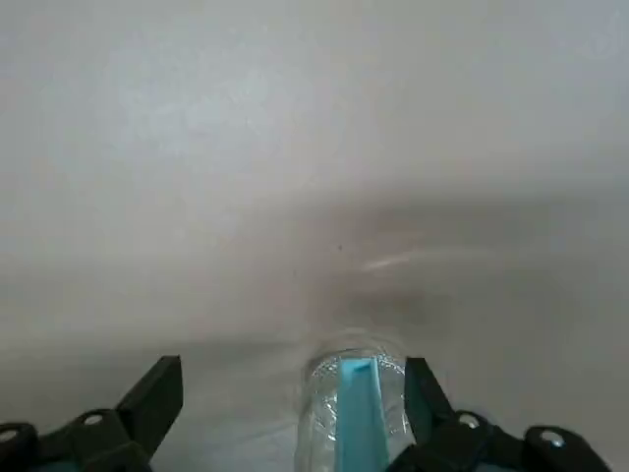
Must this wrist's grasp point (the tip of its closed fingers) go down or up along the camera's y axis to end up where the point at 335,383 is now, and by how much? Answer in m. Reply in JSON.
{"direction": "down", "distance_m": 0.052}

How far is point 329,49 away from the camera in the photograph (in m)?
0.23

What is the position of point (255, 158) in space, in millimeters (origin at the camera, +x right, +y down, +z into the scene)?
(-40, -54, 248)

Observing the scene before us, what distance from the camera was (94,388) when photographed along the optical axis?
29.3cm

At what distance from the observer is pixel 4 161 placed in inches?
10.25

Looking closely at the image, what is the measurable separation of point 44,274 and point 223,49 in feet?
0.67

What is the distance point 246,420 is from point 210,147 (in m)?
0.20

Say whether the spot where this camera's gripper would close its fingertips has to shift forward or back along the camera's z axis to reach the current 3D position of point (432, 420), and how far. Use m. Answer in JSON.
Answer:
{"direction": "back", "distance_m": 0.051}

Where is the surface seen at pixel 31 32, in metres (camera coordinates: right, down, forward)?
(-0.181, -0.133, 0.241)

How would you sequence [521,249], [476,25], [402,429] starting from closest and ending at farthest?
[476,25] < [521,249] < [402,429]

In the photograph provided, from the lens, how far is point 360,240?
0.832 ft

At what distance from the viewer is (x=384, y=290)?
0.26 m

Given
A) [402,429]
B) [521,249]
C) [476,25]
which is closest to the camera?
[476,25]

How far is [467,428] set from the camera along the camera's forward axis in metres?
0.09

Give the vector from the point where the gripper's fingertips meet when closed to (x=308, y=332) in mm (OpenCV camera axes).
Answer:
(3, 14, 114)

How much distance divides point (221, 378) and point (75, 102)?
0.21 metres

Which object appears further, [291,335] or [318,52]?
[291,335]

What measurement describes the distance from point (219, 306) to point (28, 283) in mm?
144

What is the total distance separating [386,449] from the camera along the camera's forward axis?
151 millimetres

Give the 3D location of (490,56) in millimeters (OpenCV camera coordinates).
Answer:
(104, -110, 224)

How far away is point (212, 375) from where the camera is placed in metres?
0.28

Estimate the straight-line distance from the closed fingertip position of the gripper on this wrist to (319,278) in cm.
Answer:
10.8

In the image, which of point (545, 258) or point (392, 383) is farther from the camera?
point (392, 383)

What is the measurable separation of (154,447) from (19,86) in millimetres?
256

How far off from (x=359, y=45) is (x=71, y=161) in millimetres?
205

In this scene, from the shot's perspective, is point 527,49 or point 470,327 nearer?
point 527,49

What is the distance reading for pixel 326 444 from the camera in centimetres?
28.6
